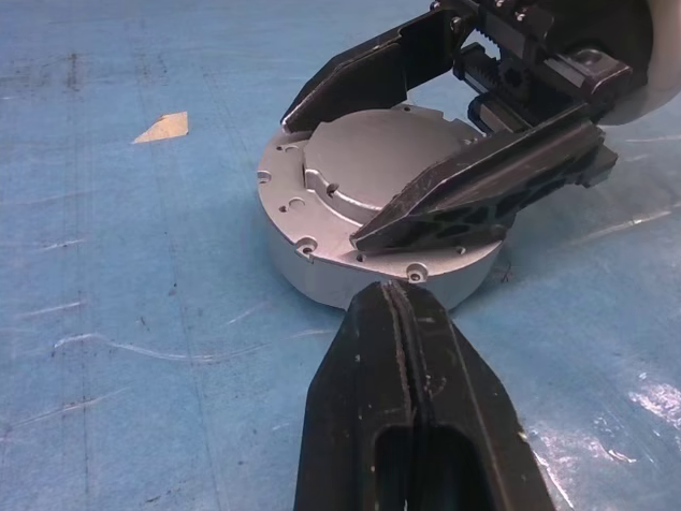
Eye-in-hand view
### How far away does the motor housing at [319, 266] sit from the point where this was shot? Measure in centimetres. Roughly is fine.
I'd estimate 13 cm.

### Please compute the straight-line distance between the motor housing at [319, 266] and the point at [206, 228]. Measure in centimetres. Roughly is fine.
I'd say 7 cm.

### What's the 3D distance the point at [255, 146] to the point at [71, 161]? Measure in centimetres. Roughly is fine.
9 cm or so.

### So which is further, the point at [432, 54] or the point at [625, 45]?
The point at [432, 54], by depth.

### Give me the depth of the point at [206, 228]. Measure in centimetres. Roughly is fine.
Its depth is about 18 cm.

